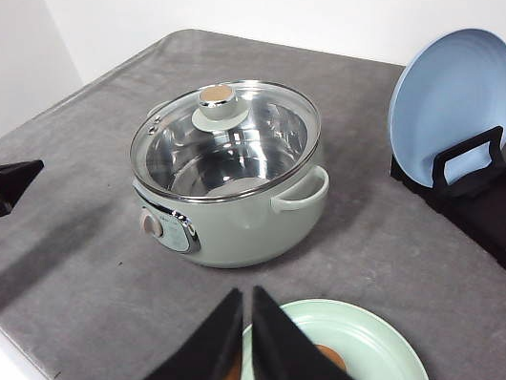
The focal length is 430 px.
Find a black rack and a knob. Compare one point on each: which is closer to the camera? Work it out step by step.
Black rack: at (491, 203), depth ~ 56.1 cm
Knob: at (149, 222), depth ~ 50.8 cm
Depths: 50.8 < 56.1
Closer: knob
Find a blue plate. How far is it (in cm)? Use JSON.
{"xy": [457, 90], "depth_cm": 56.8}
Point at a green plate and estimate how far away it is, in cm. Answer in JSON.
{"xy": [378, 357], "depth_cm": 43.9}
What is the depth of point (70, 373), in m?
0.49
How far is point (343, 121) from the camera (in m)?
0.75
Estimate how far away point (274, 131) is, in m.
0.60
